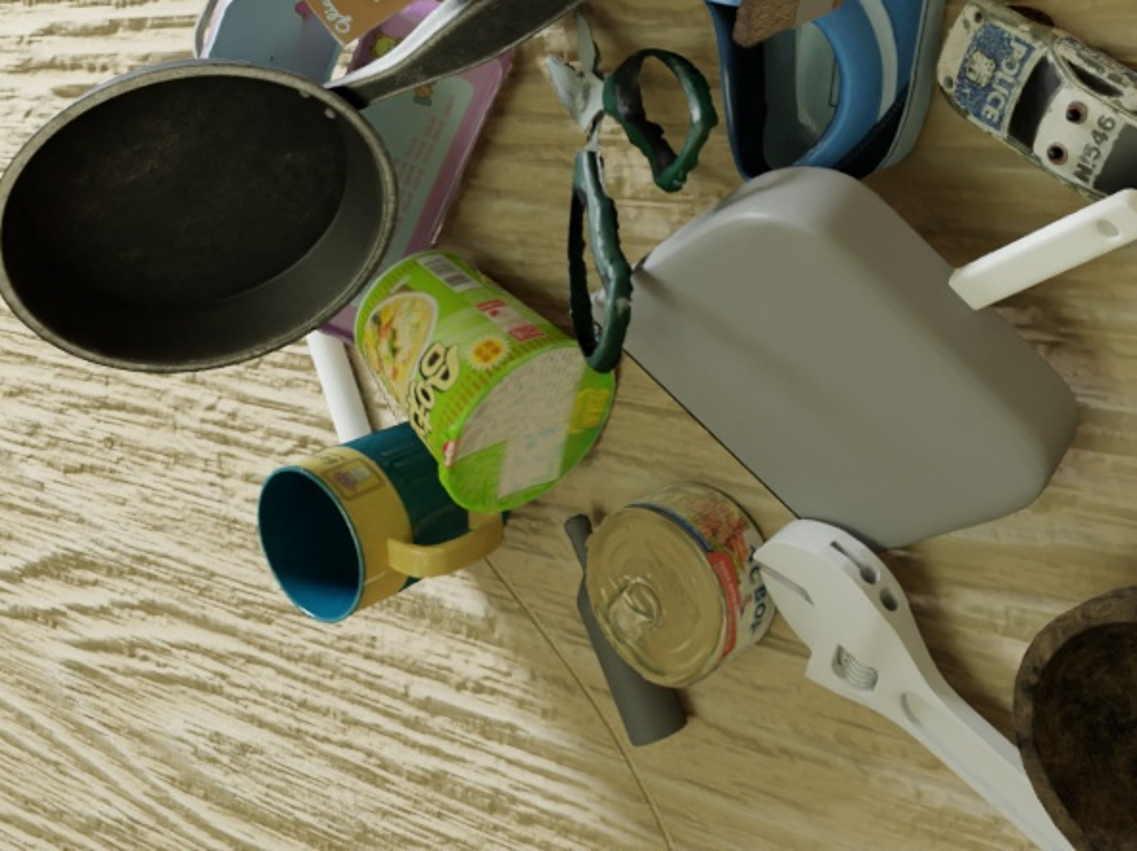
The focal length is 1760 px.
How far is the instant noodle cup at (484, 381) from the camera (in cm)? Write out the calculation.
Edges: (362, 296), (573, 466)
Actual size ≈ 13.3 cm
Apparent size = √((573 - 362)² + (466 - 296)²) = 271 px
Distance from the camera = focal length × actual size / apparent size = 1760 × 13.3 / 271 = 86.4 cm
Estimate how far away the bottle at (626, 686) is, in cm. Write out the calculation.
Edges: (572, 516), (662, 740)
Actual size ≈ 11.9 cm
Apparent size = √((662 - 572)² + (740 - 516)²) = 241 px
Distance from the camera = focal length × actual size / apparent size = 1760 × 11.9 / 241 = 86.9 cm
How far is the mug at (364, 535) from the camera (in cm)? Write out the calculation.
Edges: (295, 605), (499, 517)
Actual size ≈ 11.4 cm
Apparent size = √((499 - 295)² + (605 - 517)²) = 222 px
Distance from the camera = focal length × actual size / apparent size = 1760 × 11.4 / 222 = 90.4 cm
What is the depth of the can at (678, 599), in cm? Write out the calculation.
Edges: (678, 484), (678, 689)
Actual size ≈ 9.6 cm
Apparent size = 689 - 484 = 205 px
Distance from the camera = focal length × actual size / apparent size = 1760 × 9.6 / 205 = 82.4 cm
